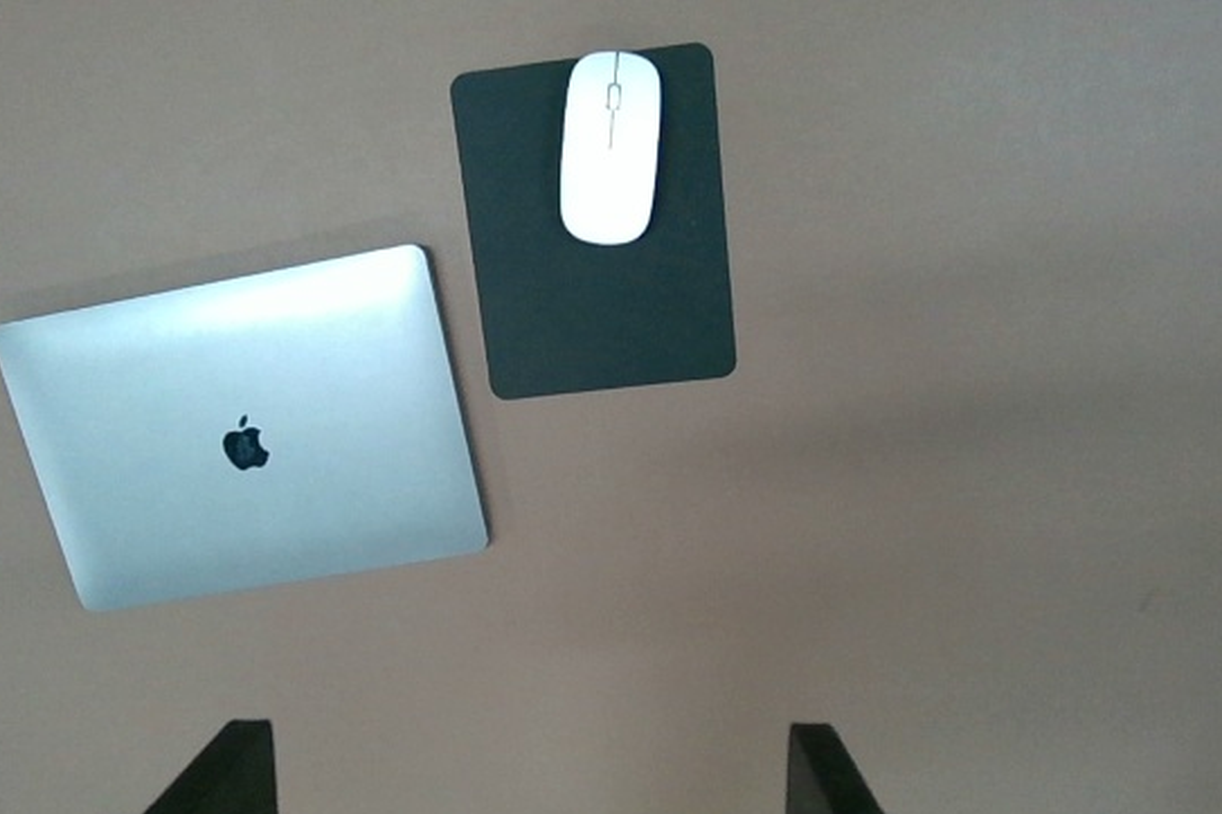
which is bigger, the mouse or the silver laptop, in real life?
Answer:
the silver laptop
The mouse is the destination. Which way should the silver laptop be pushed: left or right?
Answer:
right
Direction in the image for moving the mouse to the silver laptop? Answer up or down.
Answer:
down
